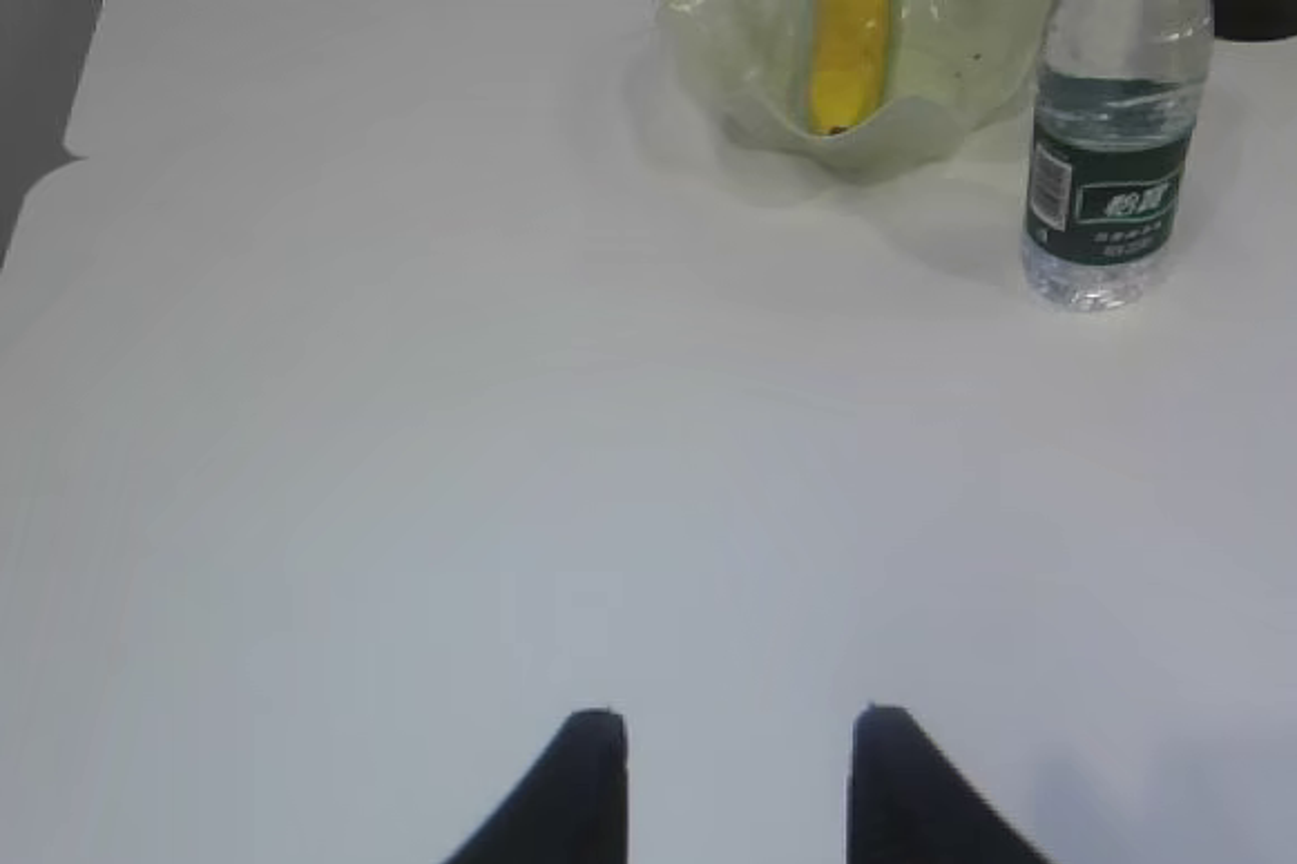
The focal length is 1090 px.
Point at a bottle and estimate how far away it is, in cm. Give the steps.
Position in the image: (1108, 159)
Endpoints: (1029, 144), (1187, 159)
Span in the image = sqrt((1187 - 1029)^2 + (159 - 144)^2) = 159 px
Real span ≈ 5.9 cm
Distance = focal length * real span / span in the image = 1090 * 5.9 / 159 = 40.4 cm
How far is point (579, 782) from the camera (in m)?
0.099
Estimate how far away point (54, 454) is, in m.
0.507
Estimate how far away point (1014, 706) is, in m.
0.367
